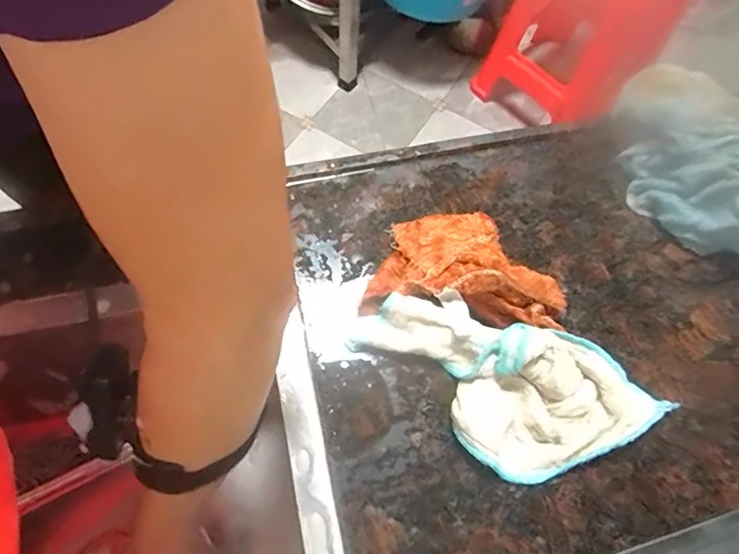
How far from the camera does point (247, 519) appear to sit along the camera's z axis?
494 mm

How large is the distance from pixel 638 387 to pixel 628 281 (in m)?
0.087

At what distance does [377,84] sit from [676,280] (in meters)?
1.307

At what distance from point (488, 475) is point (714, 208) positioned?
26.8 centimetres

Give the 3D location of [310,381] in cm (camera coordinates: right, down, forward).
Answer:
(-4.1, 7.3, 35.1)

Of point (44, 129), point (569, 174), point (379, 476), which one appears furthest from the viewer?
point (569, 174)

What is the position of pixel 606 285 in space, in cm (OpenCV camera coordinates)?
(18.5, 0.7, 39.9)

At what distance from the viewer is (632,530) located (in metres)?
0.324

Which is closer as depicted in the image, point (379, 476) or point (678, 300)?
point (379, 476)

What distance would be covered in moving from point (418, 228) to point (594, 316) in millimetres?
149

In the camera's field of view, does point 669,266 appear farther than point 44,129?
Yes

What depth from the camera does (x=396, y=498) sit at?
0.323m

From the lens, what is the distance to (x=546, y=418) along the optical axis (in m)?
0.339

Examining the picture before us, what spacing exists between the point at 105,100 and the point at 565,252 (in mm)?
348

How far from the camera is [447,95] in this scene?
1.658m

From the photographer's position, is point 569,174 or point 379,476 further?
point 569,174

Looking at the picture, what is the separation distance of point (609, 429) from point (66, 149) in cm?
35.1

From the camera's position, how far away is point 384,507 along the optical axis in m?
0.321

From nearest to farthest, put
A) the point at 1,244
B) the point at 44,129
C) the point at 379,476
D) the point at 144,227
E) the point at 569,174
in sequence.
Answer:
the point at 44,129
the point at 144,227
the point at 379,476
the point at 1,244
the point at 569,174

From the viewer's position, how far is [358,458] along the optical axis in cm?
33.2

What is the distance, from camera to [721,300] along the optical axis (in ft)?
1.300

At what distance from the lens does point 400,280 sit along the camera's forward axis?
0.375 m

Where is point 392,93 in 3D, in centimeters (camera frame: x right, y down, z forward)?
(7.0, -56.3, 154.7)
